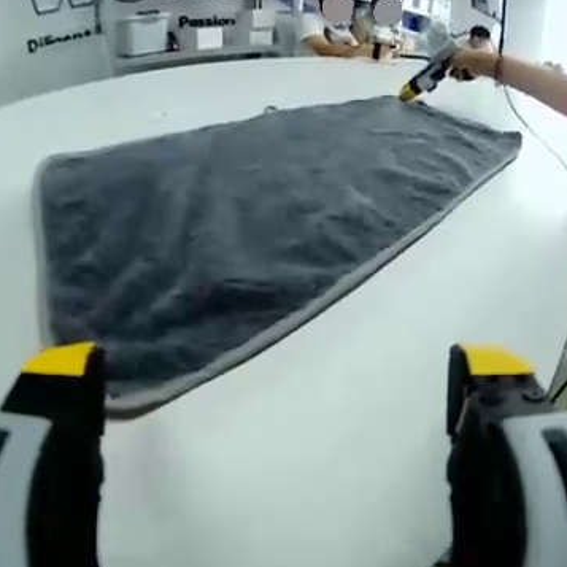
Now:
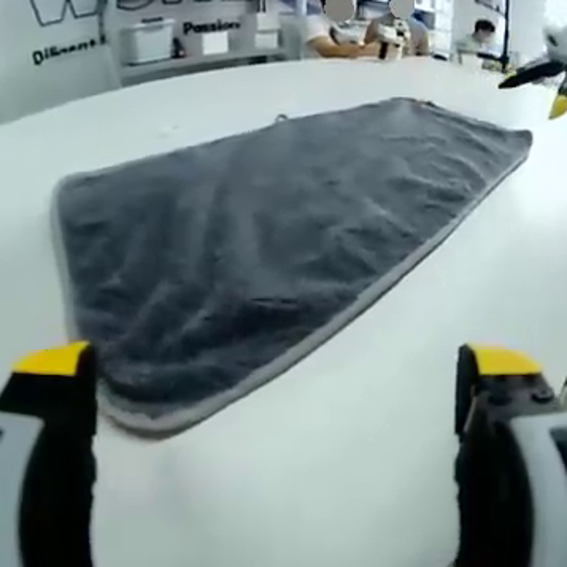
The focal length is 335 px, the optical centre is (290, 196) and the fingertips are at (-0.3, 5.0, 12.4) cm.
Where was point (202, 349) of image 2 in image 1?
[171, 327]
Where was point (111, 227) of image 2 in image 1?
[90, 206]
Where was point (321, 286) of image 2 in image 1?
[300, 271]
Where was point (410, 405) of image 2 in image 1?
[389, 397]
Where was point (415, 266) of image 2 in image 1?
[397, 255]
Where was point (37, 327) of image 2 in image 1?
[11, 304]
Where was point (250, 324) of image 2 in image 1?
[222, 305]
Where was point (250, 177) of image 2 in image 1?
[233, 163]
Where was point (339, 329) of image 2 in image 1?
[315, 314]
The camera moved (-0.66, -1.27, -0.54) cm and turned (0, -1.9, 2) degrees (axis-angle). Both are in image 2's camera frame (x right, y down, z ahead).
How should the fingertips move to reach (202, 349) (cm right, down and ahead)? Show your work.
Same point in image 1: (171, 327)
Lens distortion: too large to triangulate
Estimated depth ~ 17.1 cm
Right of the camera ~ -5.0 cm
Down from the camera ~ 8.6 cm
From the fingertips = (right, down, depth) - fingertips = (-5.0, 8.6, 17.1) - (-0.3, 5.0, 12.4) = (-4.7, 3.6, 4.7) cm
If I closed now, would that point be between the fingertips? no
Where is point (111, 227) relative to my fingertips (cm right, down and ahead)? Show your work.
Same point in image 1: (90, 206)
Lens distortion: too large to triangulate
Estimated depth ~ 27.0 cm
Right of the camera ~ -16.0 cm
Down from the camera ~ 2.8 cm
From the fingertips = (right, down, depth) - fingertips = (-16.0, 2.8, 27.0) - (-0.3, 5.0, 12.4) = (-15.7, -2.2, 14.6) cm
If I closed now, would that point be between the fingertips? no
